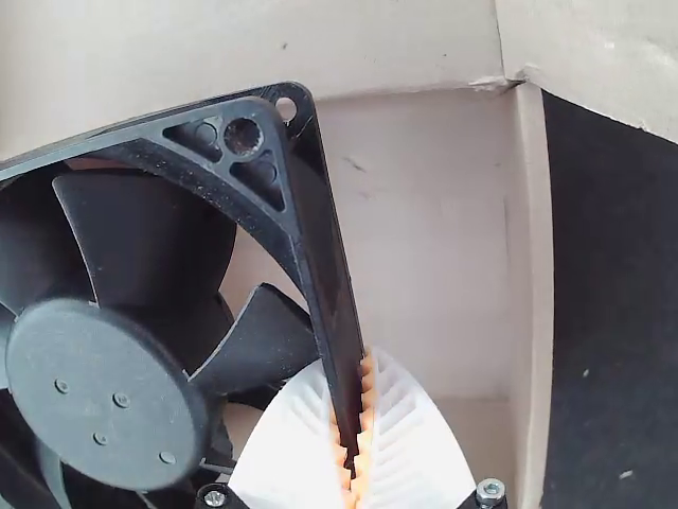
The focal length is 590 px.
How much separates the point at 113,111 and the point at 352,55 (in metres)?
0.065

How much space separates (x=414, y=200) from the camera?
223mm

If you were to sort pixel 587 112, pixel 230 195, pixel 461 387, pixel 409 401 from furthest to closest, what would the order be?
pixel 461 387 > pixel 587 112 > pixel 409 401 > pixel 230 195

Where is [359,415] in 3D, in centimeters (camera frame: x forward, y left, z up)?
(12.9, -0.3, -3.3)

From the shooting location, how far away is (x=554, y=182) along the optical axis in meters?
0.213

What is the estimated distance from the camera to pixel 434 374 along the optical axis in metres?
0.237

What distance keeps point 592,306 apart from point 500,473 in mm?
80

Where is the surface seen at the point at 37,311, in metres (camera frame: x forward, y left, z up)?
(0.116, 0.071, -0.010)

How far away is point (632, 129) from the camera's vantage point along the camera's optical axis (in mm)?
199

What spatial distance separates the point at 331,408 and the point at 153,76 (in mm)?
92

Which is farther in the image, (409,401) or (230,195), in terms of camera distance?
(409,401)

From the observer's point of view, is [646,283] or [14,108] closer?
[14,108]

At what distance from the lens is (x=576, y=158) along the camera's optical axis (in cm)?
20.8

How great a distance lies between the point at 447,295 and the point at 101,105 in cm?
14.9

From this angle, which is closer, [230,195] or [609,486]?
[230,195]

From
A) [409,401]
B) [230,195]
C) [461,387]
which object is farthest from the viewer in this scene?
[461,387]

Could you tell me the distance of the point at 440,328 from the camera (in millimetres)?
232

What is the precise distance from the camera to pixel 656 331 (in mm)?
215

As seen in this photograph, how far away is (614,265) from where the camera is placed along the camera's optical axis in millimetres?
214

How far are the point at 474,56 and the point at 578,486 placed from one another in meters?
0.209

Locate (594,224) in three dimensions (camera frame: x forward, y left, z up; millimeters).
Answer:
(212, -98, 17)

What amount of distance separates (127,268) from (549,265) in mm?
98

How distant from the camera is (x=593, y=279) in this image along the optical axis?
21.7 cm
